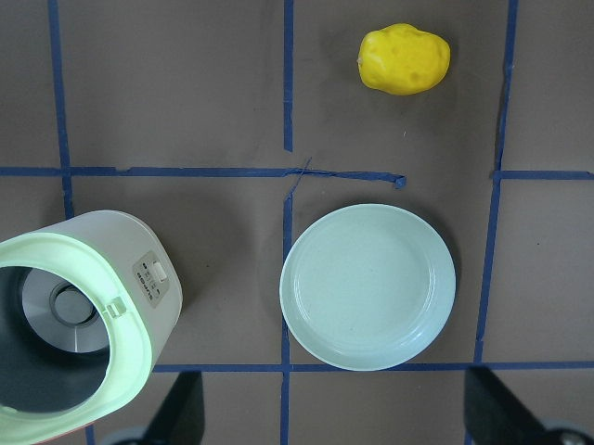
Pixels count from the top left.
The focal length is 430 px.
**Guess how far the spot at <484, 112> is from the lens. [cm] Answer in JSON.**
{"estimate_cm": 48.4}

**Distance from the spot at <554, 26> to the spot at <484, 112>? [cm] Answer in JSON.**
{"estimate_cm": 11.6}

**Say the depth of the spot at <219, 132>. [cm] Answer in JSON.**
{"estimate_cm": 47.8}

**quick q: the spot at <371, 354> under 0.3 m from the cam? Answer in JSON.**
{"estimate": false}

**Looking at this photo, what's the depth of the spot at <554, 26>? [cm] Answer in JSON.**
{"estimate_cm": 46.8}

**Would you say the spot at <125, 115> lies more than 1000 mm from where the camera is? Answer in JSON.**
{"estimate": false}

